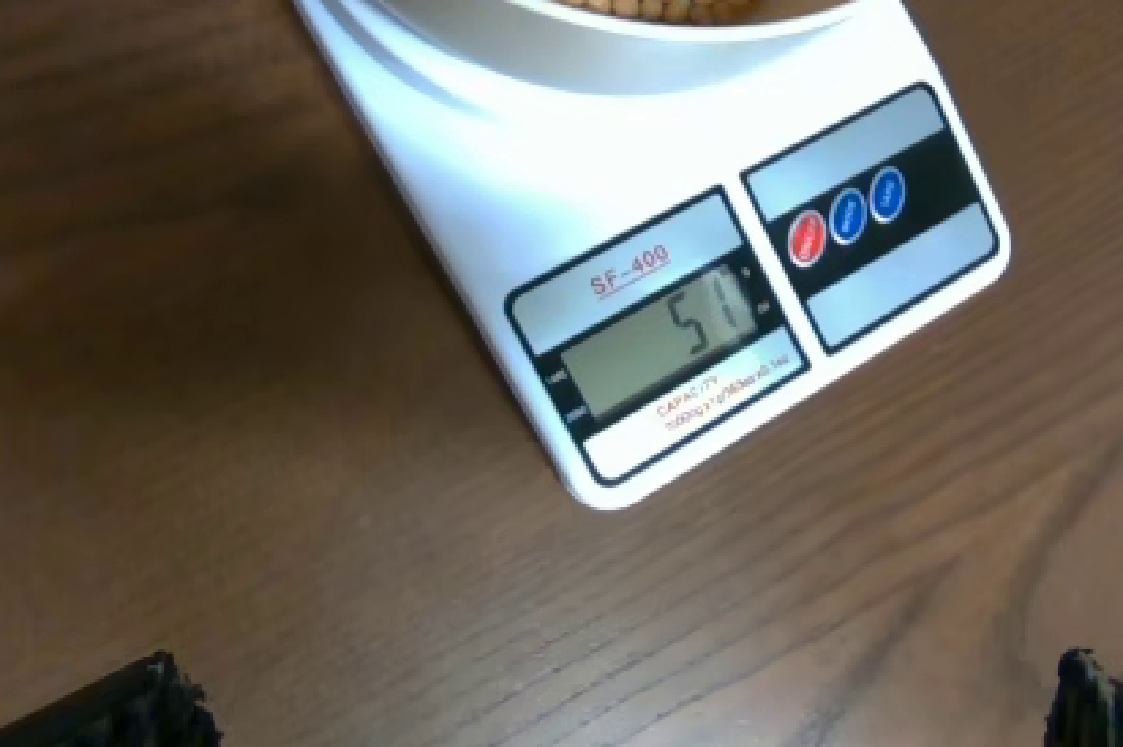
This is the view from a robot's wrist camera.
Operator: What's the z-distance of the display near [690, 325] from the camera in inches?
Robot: It's roughly 9.1in from the lens.
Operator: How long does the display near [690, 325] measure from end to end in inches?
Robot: Around 2.0in long.
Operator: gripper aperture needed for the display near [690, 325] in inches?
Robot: I'd estimate 0.8in.
